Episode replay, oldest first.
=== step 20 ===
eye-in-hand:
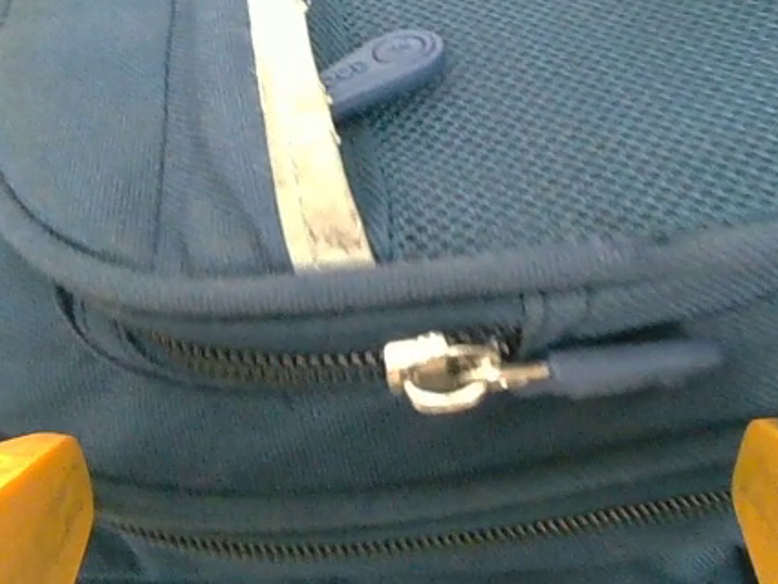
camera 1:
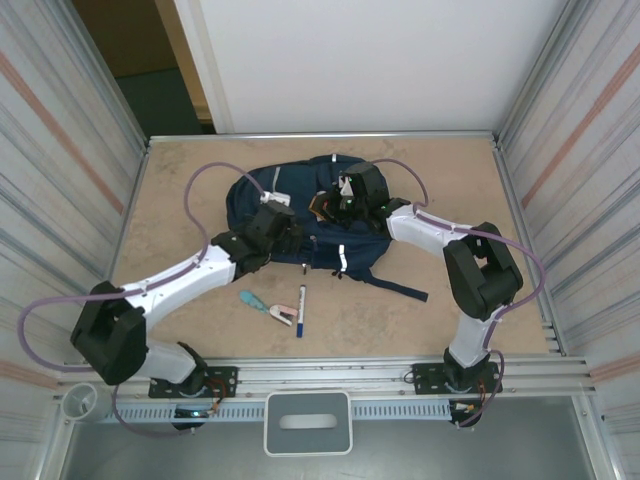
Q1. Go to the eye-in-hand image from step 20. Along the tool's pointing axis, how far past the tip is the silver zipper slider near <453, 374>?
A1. 0.005 metres

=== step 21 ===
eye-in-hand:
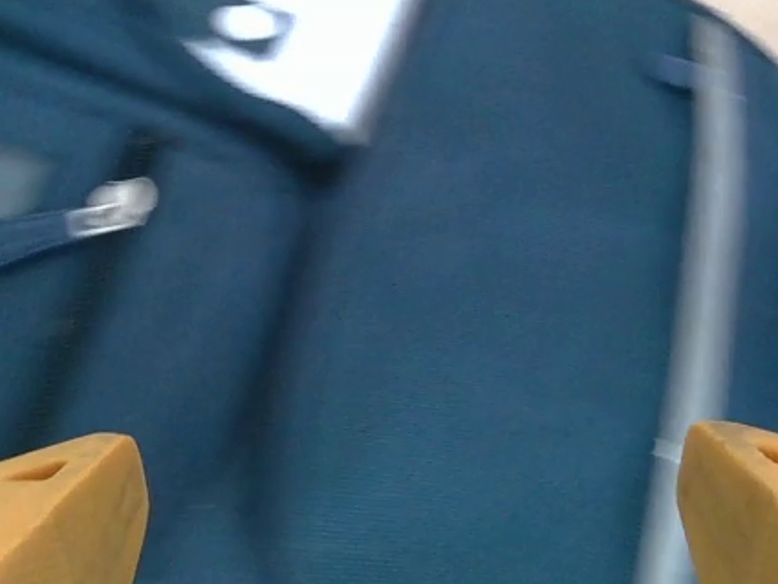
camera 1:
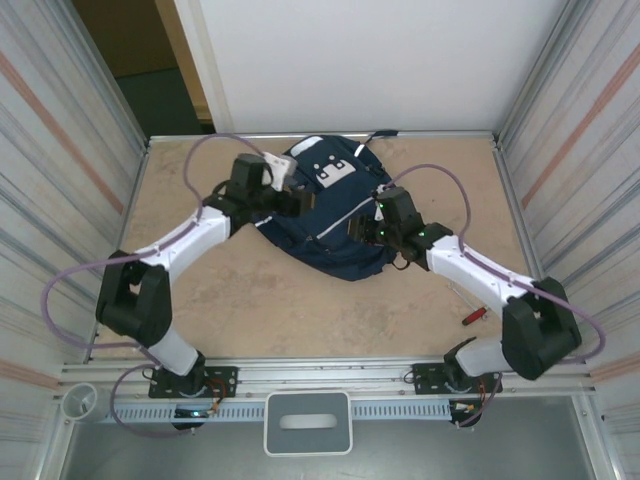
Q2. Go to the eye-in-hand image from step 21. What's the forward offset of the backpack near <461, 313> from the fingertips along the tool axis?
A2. 0.087 metres

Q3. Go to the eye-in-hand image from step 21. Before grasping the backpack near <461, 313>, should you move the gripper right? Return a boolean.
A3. True

